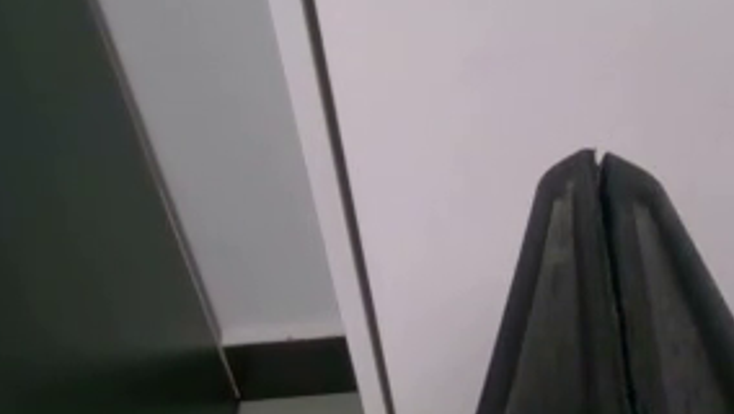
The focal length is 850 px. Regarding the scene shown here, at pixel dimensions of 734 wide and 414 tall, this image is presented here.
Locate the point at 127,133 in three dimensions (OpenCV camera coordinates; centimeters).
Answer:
(-14.5, -4.5, 56.3)

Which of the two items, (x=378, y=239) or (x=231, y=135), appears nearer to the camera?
(x=378, y=239)

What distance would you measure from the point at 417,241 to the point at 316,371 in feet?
1.47

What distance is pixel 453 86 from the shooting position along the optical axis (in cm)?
25.2

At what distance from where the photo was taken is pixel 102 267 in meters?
0.52

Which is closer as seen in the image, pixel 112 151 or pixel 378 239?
pixel 378 239

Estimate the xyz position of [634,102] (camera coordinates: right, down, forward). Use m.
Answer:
(0.082, -0.032, 0.250)

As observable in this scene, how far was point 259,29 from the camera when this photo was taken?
53.6 centimetres

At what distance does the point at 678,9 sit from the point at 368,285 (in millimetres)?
149

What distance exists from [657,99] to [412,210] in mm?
88

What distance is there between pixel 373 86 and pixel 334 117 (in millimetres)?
18

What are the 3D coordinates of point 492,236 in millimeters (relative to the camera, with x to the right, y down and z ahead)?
(43, 10, 289)

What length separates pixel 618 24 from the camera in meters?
0.23

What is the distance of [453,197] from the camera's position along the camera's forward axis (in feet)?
0.92

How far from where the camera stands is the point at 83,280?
49.3cm

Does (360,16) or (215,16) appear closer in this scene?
(360,16)

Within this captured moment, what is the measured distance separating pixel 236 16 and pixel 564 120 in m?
0.32

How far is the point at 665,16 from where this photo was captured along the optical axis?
23.1 cm

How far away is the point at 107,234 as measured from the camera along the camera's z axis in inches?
20.58

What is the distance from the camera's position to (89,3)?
523mm

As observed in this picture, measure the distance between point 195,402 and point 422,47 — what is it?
1.507 ft
